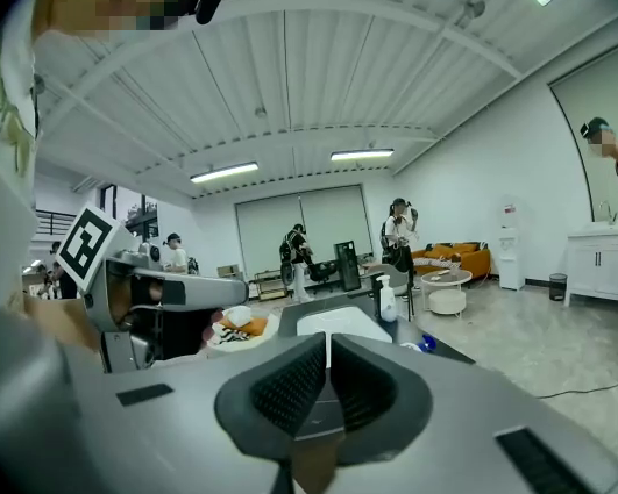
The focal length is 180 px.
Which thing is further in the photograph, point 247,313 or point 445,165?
point 445,165

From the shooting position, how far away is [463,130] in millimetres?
2163

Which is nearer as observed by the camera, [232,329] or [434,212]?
[232,329]

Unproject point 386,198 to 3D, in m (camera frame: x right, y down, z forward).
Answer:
(2.178, -1.387, 4.554)

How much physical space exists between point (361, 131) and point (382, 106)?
0.591 metres

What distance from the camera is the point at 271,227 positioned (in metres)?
4.489

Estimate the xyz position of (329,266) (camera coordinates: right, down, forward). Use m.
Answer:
(0.501, 0.479, 4.186)

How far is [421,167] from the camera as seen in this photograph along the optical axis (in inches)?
140.52

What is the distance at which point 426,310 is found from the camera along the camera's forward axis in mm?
2017

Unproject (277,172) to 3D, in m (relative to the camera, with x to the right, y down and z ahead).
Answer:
(-0.778, -1.794, 4.064)

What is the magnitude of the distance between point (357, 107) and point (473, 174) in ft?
7.779

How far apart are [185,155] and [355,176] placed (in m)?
3.986

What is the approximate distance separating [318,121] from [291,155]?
41.44 inches

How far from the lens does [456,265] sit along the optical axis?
2354mm

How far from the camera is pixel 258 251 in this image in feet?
14.664

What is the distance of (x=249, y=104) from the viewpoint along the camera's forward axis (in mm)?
1868

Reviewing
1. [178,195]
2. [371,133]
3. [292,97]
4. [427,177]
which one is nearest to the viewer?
[292,97]

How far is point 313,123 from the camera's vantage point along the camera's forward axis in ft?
8.085

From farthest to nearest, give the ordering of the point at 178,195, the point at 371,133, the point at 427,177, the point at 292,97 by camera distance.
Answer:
the point at 178,195 → the point at 427,177 → the point at 371,133 → the point at 292,97

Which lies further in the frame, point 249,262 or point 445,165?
point 249,262

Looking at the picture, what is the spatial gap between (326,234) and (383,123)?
110.69 inches

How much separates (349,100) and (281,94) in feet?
3.119

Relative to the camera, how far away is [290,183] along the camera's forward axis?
14.784 feet
